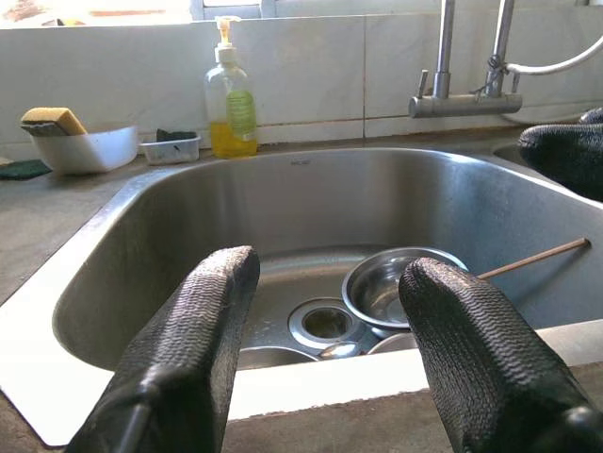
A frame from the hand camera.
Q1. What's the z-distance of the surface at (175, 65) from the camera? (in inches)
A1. Around 22.5 inches.

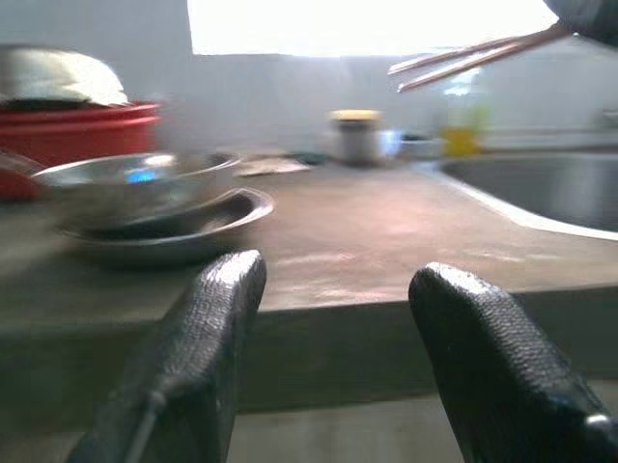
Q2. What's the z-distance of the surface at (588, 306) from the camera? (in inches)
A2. Around 9.3 inches.

